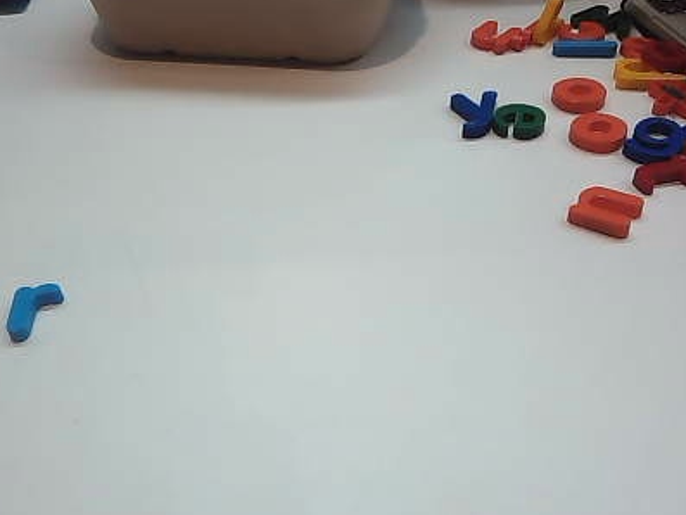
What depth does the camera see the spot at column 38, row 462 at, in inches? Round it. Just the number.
9

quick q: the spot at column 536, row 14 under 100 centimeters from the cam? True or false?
true

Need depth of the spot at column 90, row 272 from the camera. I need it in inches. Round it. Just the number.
12

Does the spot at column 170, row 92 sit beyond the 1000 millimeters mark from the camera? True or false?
false

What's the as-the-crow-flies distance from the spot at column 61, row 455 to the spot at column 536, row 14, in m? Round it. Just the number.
0.36

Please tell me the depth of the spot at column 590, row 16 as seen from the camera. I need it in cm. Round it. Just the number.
45

